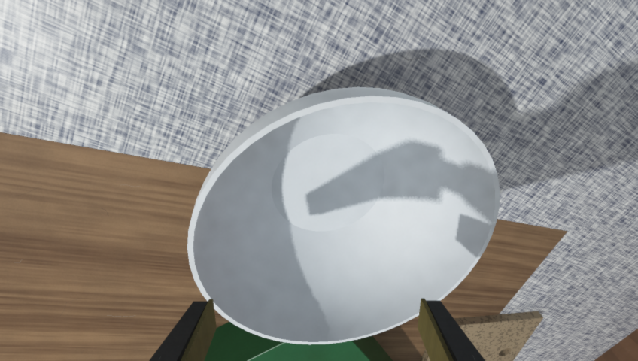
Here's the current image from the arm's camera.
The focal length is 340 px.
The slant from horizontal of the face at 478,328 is 1 degree.
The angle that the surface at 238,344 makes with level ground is 90 degrees.
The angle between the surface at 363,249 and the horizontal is 40 degrees.
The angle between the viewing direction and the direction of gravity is 33 degrees.
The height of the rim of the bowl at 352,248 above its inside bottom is 2.3 inches.
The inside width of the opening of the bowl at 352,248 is 5.8 inches.
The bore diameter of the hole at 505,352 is 0.6 inches.
